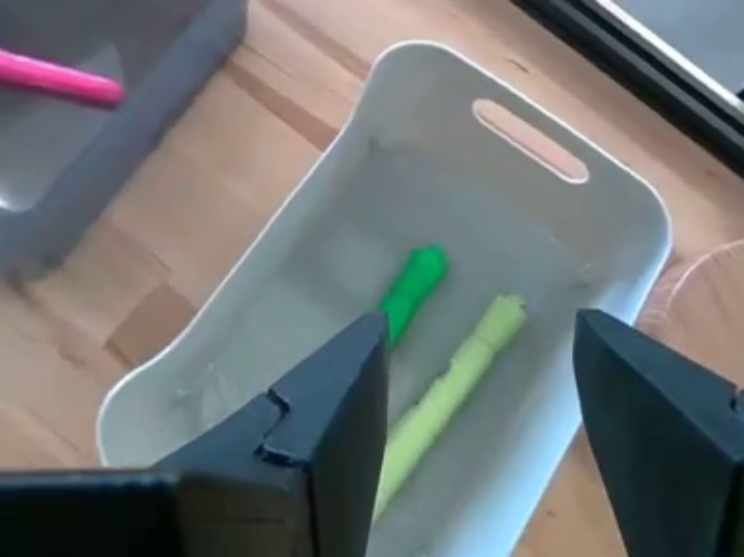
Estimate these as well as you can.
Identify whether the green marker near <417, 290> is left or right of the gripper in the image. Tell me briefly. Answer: Left, I think.
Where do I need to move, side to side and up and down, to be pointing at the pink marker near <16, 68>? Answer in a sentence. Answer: Move the gripper 0.203 metres to the left and 0.024 metres up.
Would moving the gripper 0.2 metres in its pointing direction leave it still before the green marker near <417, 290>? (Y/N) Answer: N
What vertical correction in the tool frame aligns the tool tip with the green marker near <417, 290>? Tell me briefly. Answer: It's 0.074 metres down in the gripper's frame.
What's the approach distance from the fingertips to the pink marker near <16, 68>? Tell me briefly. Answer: 0.198 metres from the fingertips.
